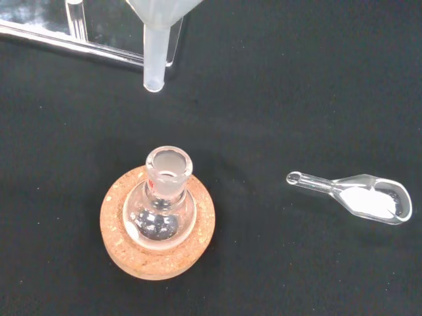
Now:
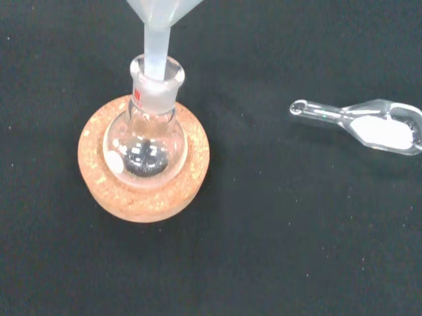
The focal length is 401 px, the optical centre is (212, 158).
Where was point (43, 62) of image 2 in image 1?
[71, 129]
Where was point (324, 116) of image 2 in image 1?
[317, 186]
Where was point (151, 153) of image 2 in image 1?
[164, 220]
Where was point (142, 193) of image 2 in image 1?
[155, 255]
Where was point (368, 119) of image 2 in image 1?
[356, 190]
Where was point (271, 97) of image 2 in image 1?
[270, 166]
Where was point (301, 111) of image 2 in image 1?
[296, 181]
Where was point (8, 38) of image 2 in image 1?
[40, 107]
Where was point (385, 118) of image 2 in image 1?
[370, 190]
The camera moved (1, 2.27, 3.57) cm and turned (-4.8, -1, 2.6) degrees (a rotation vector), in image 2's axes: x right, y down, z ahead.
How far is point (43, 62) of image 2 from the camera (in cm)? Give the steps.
In image 1: (71, 129)
Lens distortion: small
With the camera's turn undone = (71, 129) rotated by (4.8, 1, -2.6) degrees = (76, 102)
Shift in y = 102 - 62 = 40 px
Pixels from centre = 102 - 158 = -56 px
Depth = (focal length * move down - pixels from centre * move ahead) / shift = (401 * 2.27 - (-56) * 3.57) / 40 = (910.27 - (-199.92)) / 40 = 1110.19 / 40 = 27.8 cm
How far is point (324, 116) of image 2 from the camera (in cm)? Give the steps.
In image 1: (317, 186)
Lens distortion: small
With the camera's turn undone = (317, 186) rotated by (4.8, 1, -2.6) degrees = (325, 147)
Shift in y = 147 - 116 = 31 px
Pixels from centre = 147 - 158 = -11 px
Depth = (focal length * move down - pixels from centre * move ahead) / shift = (401 * 2.27 - (-11) * 3.57) / 31 = (910.27 - (-39.27)) / 31 = 949.54 / 31 = 30.6 cm
